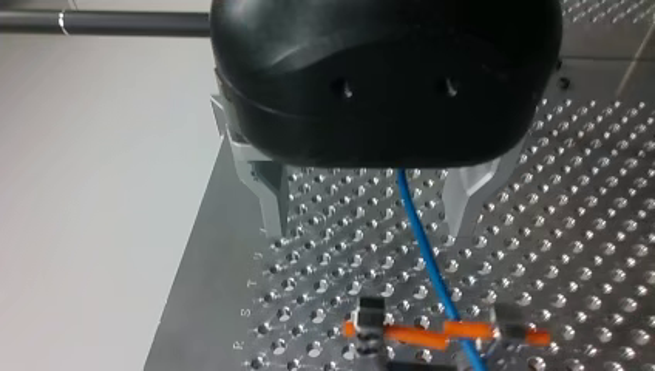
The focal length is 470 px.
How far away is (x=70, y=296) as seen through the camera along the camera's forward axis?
31.0cm

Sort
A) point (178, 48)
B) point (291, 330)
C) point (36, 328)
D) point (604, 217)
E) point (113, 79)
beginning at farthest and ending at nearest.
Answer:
point (178, 48)
point (113, 79)
point (604, 217)
point (36, 328)
point (291, 330)

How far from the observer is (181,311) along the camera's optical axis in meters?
0.281

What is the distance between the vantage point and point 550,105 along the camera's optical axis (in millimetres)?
397

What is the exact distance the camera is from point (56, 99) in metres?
0.460

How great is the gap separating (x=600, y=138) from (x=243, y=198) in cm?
28.0

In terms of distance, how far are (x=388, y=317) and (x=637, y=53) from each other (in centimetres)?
37.1

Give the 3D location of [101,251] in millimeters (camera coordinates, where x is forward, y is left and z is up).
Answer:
(335, 163, -39)

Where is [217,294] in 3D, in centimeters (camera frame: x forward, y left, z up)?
(28.8, 7.0, -6.0)

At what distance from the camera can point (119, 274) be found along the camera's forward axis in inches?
12.60

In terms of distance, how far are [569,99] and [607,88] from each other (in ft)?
0.134

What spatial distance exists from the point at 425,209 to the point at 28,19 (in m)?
0.543

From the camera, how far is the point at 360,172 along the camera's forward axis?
0.351 metres

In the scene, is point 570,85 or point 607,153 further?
point 570,85

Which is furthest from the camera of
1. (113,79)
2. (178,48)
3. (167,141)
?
(178,48)

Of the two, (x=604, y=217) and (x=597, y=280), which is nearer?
(x=597, y=280)

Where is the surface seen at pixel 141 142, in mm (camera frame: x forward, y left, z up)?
(413, 167, 46)

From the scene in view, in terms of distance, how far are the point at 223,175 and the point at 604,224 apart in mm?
270

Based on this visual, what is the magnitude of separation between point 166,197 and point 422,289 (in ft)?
0.687

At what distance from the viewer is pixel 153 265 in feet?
1.064

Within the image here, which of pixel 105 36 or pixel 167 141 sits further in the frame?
pixel 105 36

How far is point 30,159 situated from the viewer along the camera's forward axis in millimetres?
401

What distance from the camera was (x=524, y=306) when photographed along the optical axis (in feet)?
0.907
